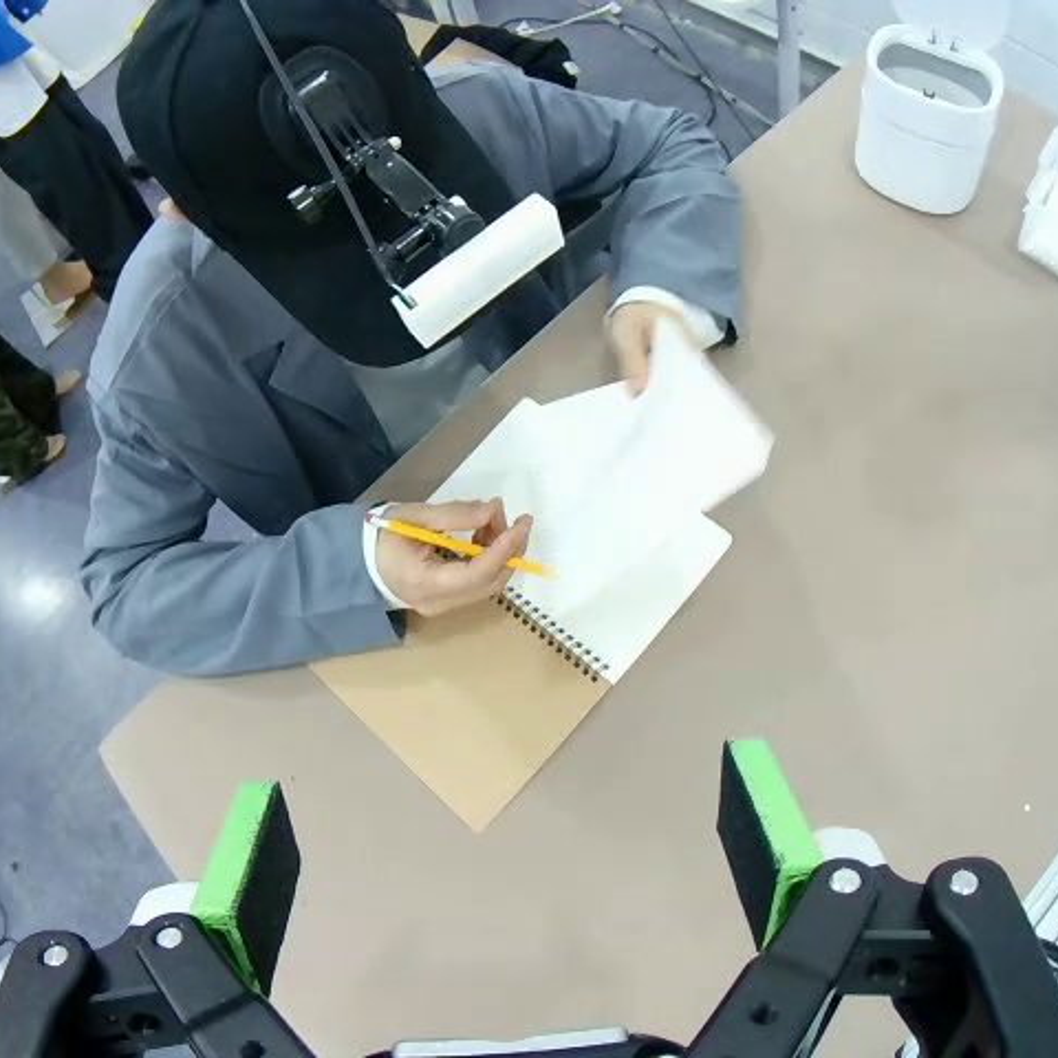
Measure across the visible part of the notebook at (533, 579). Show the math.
Physical size ~ 35.3 cm
Edges: (386, 744), (718, 373)
Size in pixels = sqrt((718 - 386)**2 + (744 - 373)**2) = 498 px
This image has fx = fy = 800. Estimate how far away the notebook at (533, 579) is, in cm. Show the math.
Distance = focal length * physical size / size in pixels = 800 * 35.3 / 498 = 56.7 cm
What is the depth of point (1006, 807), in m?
0.431
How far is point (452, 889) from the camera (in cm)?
51.9
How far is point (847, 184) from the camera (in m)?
0.653
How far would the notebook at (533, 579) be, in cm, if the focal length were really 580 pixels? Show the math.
Distance = focal length * physical size / size in pixels = 580 * 35.3 / 498 = 41.1 cm
